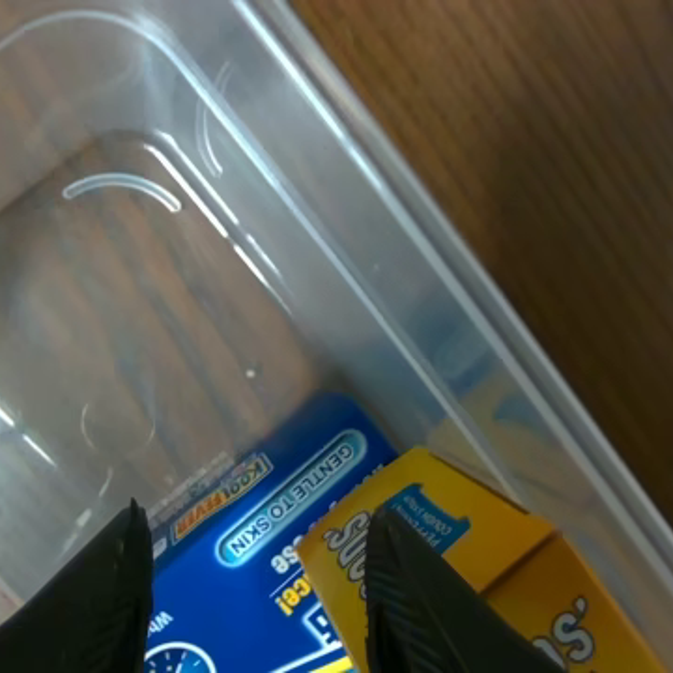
<question>how far is the container seen at (58, 230) off the gripper centerline, left or right in inches? Leave out the unit. Use signs: + is right.</question>
<answer>-2.1</answer>
<question>How far does the arm still need to advance before the fingertips are even with the blue box seen at (240, 623) in inches? Leave out the unit.</question>
<answer>1.2</answer>
<question>how far in front of the tool tip is the container seen at (58, 230), along the approach
Measure in inches. Leave out the unit.</question>
<answer>3.5</answer>
<question>Check the wrist cam and decide if the hand goes up or down to aim at the container seen at (58, 230).</question>
<answer>up</answer>
<question>Gripper-frame vertical error to the blue box seen at (240, 623) in inches? Leave out the unit. Count down as positive.</question>
<answer>+2.1</answer>
